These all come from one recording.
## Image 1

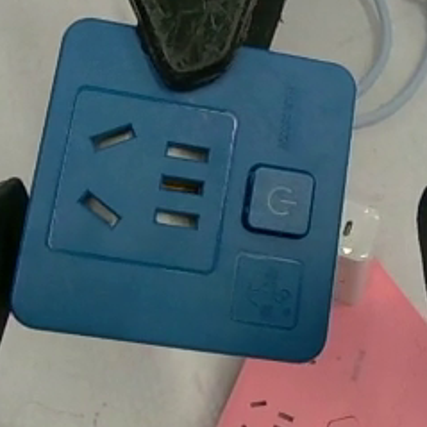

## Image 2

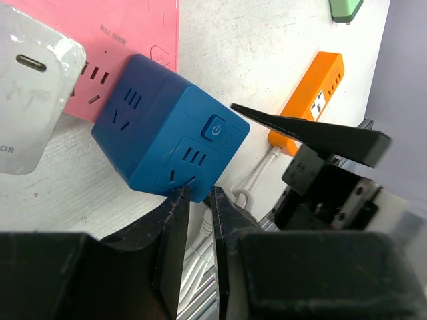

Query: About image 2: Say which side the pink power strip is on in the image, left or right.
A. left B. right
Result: A
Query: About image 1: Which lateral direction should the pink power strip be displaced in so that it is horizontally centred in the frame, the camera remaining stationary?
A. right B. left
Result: B
